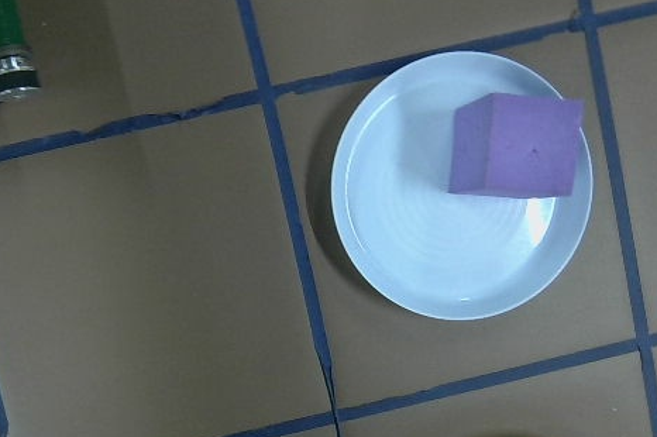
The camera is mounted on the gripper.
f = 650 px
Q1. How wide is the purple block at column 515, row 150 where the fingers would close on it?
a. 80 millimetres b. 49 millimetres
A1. a

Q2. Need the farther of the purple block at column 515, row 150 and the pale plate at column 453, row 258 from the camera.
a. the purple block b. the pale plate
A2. b

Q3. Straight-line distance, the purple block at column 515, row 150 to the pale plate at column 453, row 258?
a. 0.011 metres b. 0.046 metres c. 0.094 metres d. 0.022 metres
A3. c

